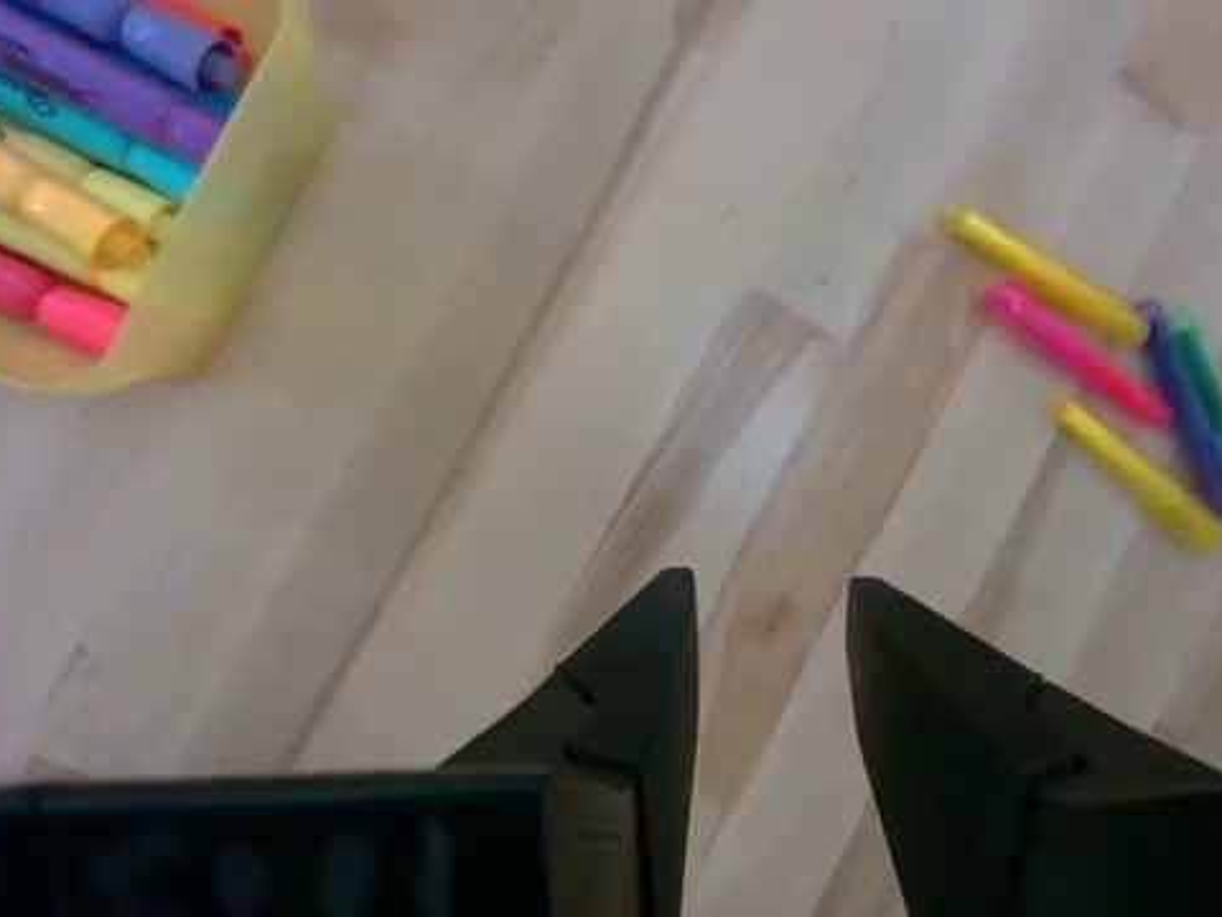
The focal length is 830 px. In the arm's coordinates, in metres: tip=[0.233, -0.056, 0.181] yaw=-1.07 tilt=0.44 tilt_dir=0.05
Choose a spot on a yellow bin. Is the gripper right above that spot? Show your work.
Yellow bin: at (194, 306)
Spot straight below the gripper: (633, 544)
Offset right in the image ≈ -0.131 m
Offset up in the image ≈ 0.072 m
Image right, in the arm's axes = (cos(yaw), sin(yaw)) = (cos(-1.07), sin(-1.07)) = (0.480, -0.877)
Image up, in the arm's axes = (-sin(yaw), cos(yaw)) = (0.877, 0.480)
Move = offset right × image right + offset up × image up = -0.131 × (0.480, -0.877) + 0.072 × (0.877, 0.480) = (0.000, 0.149) m
New position = tip + move = (0.233, -0.056) + (0.000, 0.149) = (0.233, 0.093) m
Distance to move = √(0.000² + 0.149²) = 0.149 m
Lined up (within 0.02 m)? 0.149 ≥ 0.02, so no
